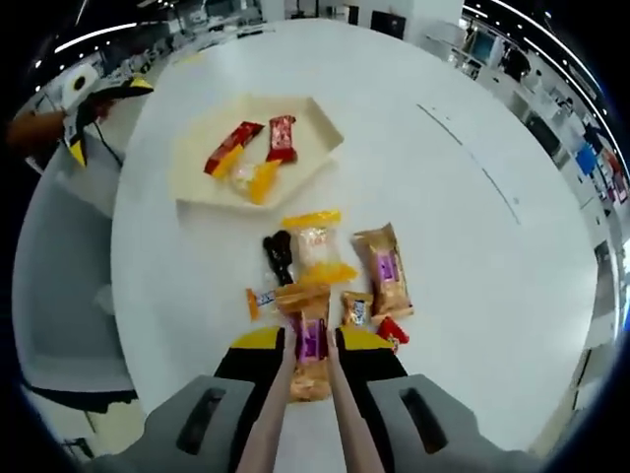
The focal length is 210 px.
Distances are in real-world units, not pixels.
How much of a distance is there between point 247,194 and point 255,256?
65mm

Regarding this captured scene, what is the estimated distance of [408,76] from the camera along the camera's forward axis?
1.250 feet

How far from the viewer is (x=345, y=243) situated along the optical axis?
19.6 cm

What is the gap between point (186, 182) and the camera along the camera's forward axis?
225 millimetres

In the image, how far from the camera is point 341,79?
344 millimetres

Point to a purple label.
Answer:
(311, 340)

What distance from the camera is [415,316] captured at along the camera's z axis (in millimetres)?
167

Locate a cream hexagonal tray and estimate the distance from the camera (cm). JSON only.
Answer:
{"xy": [198, 181], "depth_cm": 22.4}

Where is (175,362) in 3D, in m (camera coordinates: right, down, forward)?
(-0.135, 0.122, 0.146)

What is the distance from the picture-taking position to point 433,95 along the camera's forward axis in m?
0.344

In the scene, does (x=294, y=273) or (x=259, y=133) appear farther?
(x=259, y=133)

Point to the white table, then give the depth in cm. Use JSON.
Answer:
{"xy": [464, 247], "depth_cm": 19.3}

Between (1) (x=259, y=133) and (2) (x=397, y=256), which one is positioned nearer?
(2) (x=397, y=256)

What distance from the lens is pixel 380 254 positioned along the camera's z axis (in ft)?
0.567

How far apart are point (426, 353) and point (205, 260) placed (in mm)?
233

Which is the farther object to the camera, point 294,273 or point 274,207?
point 274,207

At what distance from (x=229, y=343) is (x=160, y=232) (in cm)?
15.4

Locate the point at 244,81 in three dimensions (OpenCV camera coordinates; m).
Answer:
(-0.152, -0.351, 0.352)

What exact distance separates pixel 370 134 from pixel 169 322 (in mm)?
339

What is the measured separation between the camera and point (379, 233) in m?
0.190
